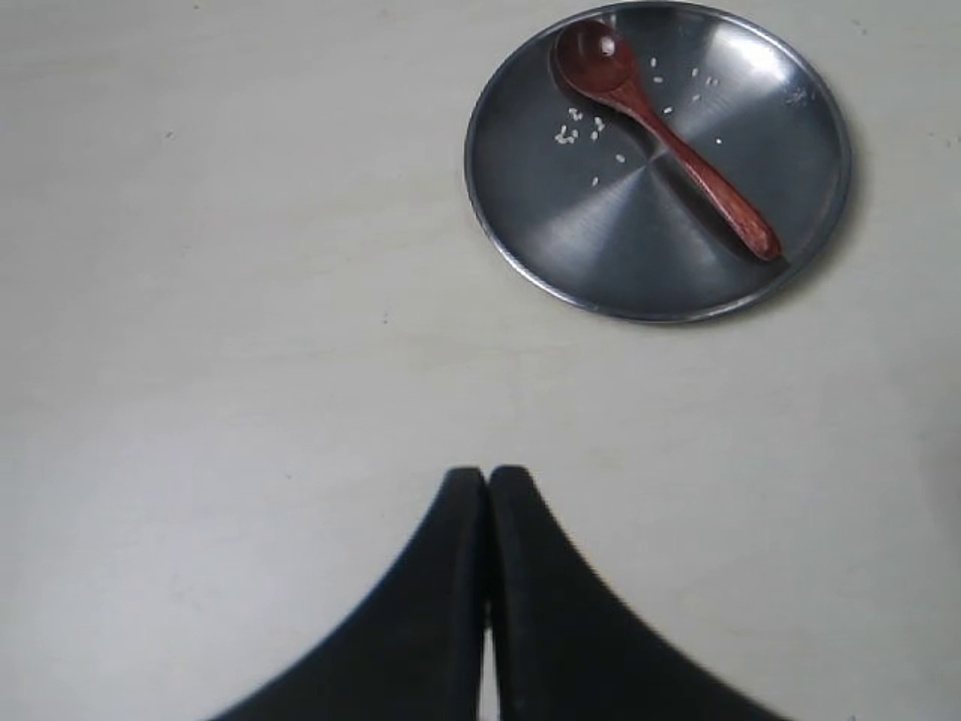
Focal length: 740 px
the spoon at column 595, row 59 lateral side relative to the gripper	right
estimated depth of the spoon	430 mm
Image vertical correction to aim the fingers at the spoon	up
